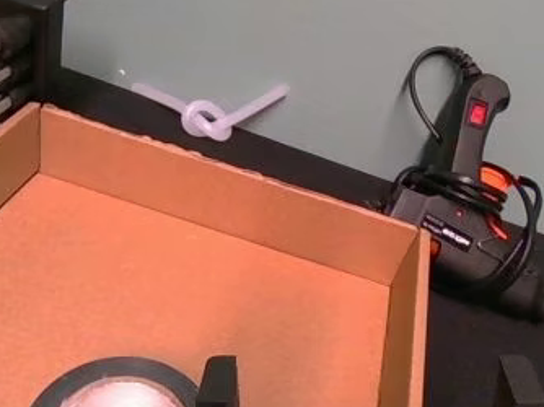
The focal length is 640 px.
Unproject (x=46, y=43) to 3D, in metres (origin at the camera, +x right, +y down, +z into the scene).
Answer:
(-0.103, -0.074, 0.307)

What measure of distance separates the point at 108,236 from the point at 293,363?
0.11 m

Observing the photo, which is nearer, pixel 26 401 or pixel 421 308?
pixel 26 401

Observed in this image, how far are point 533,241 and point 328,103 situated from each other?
0.15 metres

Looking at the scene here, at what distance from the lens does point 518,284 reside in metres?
0.31

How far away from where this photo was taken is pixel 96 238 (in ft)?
1.02

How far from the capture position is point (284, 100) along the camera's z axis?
393mm

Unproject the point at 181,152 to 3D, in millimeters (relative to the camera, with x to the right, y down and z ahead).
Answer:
(-42, -25, 313)

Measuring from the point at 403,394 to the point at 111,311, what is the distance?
126 millimetres

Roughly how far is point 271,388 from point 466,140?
156 mm

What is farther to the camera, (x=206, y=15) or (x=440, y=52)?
(x=206, y=15)

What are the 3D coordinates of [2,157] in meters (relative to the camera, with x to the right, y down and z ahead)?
(-0.119, -0.021, 0.300)

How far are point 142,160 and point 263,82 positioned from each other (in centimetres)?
10.6

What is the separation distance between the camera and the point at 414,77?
353 millimetres

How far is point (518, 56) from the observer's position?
33.3cm

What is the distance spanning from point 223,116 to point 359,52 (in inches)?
3.72

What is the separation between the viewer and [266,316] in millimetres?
293

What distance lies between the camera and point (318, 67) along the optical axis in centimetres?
37.4

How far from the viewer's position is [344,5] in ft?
1.15

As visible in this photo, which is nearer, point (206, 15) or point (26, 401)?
point (26, 401)

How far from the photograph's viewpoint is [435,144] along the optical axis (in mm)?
375

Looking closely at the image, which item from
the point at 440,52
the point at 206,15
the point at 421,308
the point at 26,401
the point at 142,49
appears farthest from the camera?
the point at 142,49

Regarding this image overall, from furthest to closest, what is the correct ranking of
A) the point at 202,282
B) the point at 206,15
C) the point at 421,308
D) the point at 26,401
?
the point at 206,15 → the point at 202,282 → the point at 421,308 → the point at 26,401
